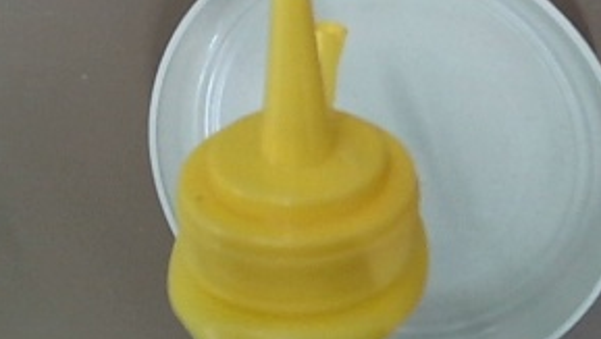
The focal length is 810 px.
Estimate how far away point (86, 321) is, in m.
0.426
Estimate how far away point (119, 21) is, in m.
0.370
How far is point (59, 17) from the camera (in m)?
0.380
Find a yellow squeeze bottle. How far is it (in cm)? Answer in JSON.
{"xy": [294, 252], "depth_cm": 11.5}
